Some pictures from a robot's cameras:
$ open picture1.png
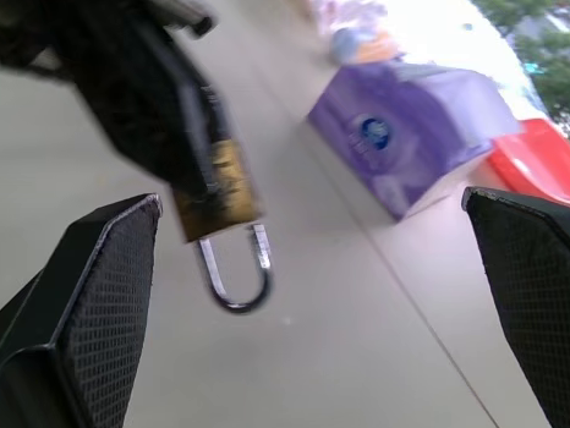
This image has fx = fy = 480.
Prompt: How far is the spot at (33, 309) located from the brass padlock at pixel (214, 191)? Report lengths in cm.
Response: 7.1 cm

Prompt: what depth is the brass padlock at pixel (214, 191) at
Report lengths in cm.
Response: 12.9 cm

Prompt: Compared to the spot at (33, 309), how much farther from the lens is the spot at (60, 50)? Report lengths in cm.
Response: 6.5 cm

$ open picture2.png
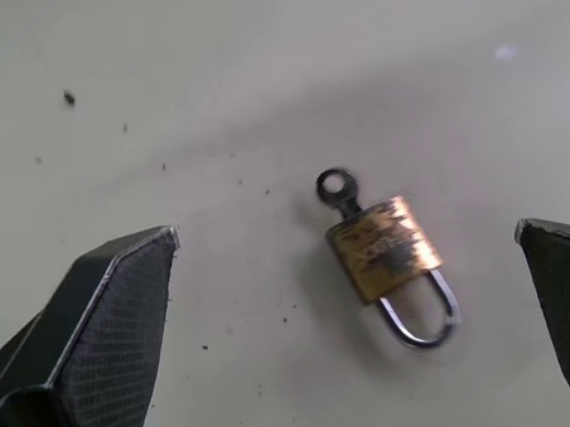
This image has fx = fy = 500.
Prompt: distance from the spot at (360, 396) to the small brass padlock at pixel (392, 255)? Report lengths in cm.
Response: 3.5 cm

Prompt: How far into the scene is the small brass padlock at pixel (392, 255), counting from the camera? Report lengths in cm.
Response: 12.5 cm

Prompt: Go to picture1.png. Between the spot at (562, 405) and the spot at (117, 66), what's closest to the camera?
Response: The spot at (562, 405)

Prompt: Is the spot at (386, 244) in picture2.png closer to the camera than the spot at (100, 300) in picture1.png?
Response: Nope

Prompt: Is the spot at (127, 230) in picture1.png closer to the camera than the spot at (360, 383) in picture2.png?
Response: Yep

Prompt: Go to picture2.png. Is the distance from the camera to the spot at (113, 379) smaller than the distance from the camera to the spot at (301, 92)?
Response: Yep

